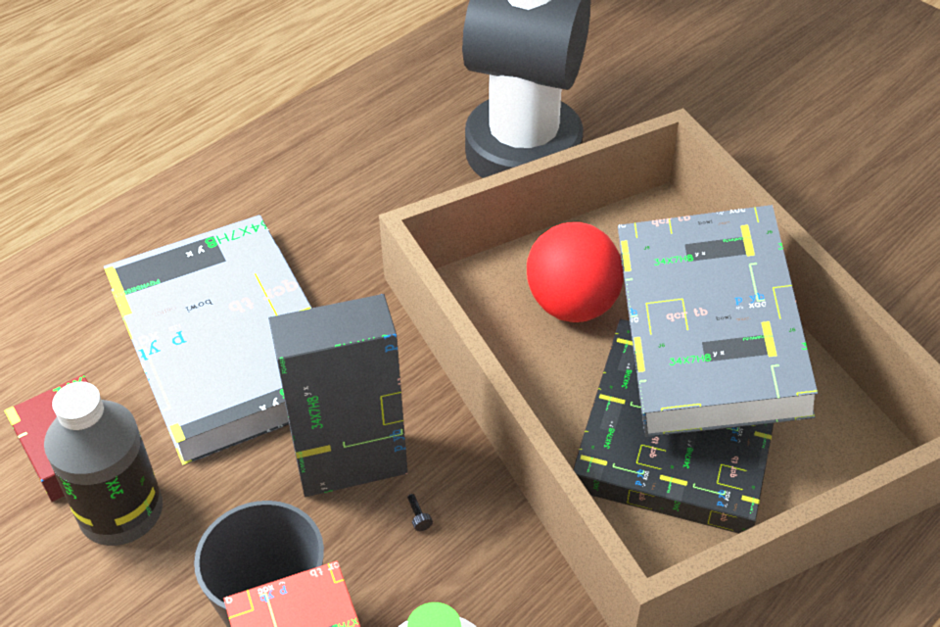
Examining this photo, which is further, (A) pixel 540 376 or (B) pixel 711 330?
(A) pixel 540 376

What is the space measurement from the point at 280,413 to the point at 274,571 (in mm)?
145

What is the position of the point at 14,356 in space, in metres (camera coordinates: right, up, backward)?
(-0.376, -0.035, -1.000)

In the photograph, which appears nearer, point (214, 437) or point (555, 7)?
point (214, 437)

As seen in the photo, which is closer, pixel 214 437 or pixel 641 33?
pixel 214 437

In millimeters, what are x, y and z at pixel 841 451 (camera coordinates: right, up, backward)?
(284, -105, -927)

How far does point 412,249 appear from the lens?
0.97m

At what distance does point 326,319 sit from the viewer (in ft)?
2.65

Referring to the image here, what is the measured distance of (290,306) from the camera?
995 millimetres

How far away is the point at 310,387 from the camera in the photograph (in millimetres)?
814

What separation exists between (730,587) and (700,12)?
2.367 ft

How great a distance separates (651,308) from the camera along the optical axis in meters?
0.91

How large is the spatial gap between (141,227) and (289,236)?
0.14 meters

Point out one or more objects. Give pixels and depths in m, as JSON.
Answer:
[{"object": "bolt", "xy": [420, 517], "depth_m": 0.877}, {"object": "book", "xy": [211, 332], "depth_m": 0.977}]

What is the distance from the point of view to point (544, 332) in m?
1.01

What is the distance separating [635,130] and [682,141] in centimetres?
4.6

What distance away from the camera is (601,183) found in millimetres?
1086

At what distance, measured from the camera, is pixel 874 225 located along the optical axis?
1095 mm
